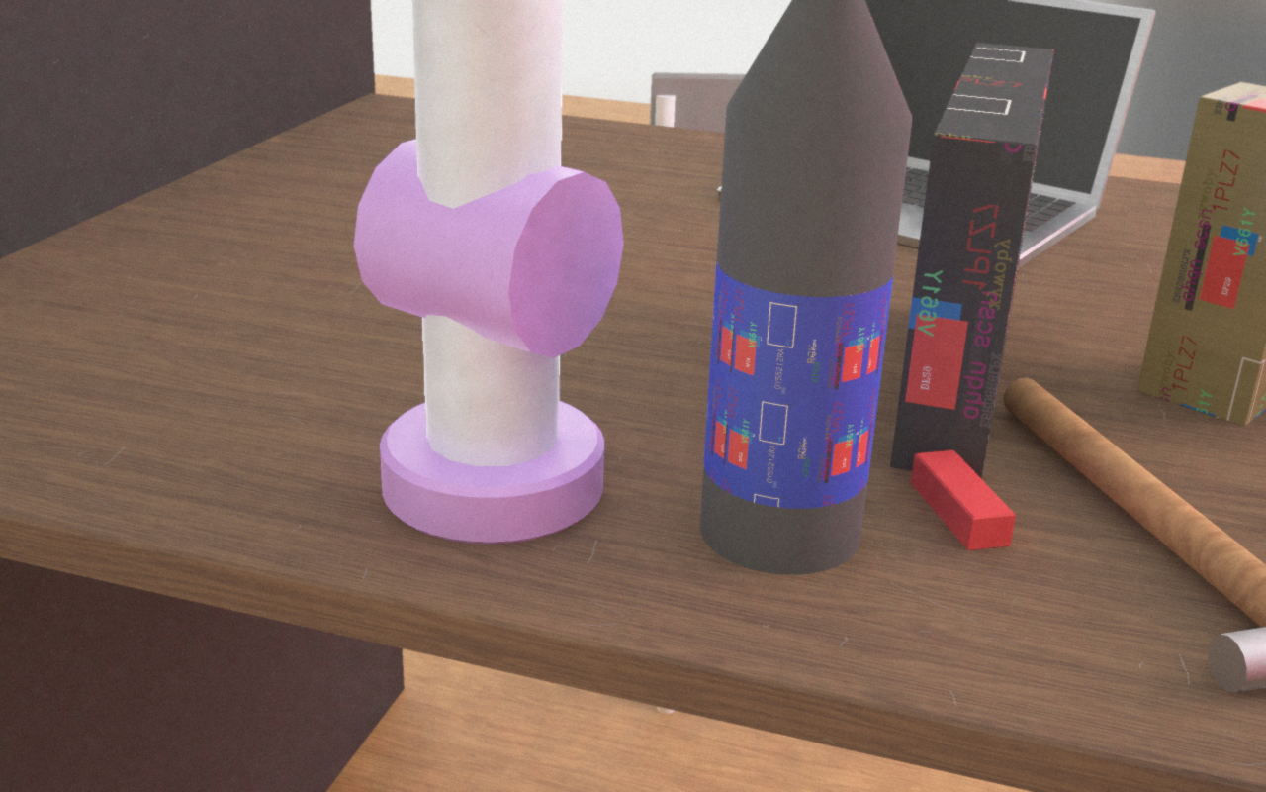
| the box at (970, 253) z distance from camera | 0.75 meters |
| closer to viewer the block at (962, 500) vs the point at (1008, 340) | the block at (962, 500) |
| the point at (1259, 729) z distance from camera | 0.61 meters |
| line length the block at (962, 500) to the box at (970, 253) | 0.14 meters |
| proximity winner the point at (457, 295) vs the point at (30, 349) | the point at (457, 295) |
| the point at (1101, 126) camera distance | 1.27 meters |
| farther target (the point at (1216, 180), the point at (1089, 120)) | the point at (1089, 120) |
